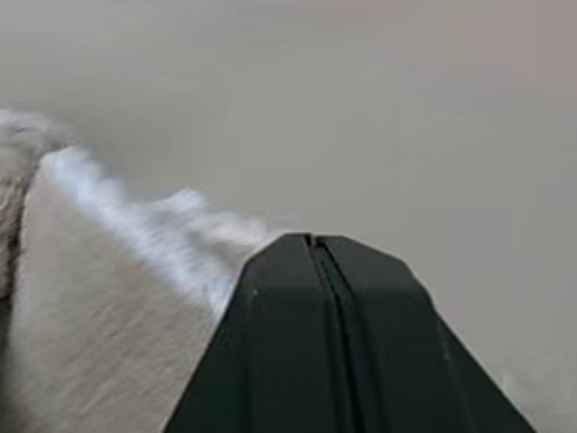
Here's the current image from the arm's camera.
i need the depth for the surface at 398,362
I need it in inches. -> That's 2.7 inches.
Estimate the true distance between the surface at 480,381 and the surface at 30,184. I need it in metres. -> Estimated: 0.118 metres.
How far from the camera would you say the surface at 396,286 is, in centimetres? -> 7.9 centimetres, roughly.
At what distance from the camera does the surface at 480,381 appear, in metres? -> The depth is 0.070 metres.
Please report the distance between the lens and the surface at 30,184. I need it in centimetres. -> Maybe 16.5 centimetres.
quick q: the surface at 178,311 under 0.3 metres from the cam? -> yes
